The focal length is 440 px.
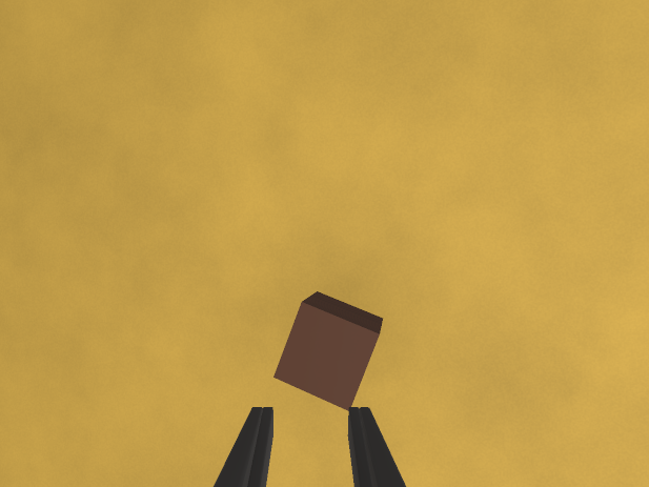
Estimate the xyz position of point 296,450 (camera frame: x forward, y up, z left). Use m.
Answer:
(0.168, -0.080, 0.011)

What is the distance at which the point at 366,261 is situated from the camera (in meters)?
0.162

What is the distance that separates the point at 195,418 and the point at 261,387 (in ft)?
0.102

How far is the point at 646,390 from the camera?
0.480 feet

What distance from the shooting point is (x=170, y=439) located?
0.580 feet

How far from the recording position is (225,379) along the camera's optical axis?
172 mm

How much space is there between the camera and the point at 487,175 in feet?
0.505

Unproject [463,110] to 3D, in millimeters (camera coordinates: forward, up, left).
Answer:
(155, 47, -49)

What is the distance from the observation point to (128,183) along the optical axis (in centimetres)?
17.8

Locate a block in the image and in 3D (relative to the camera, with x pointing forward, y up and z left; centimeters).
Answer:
(328, 349), at (13.8, -3.4, -0.1)

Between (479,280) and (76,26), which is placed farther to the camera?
(76,26)

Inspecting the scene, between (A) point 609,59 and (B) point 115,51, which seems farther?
(B) point 115,51

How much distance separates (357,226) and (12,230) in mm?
149

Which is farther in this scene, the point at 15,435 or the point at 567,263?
the point at 15,435

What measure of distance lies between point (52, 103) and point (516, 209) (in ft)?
0.625

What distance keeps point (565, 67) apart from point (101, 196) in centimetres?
18.2

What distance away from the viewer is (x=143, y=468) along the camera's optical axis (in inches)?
7.05

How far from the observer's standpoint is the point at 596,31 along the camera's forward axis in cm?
14.7
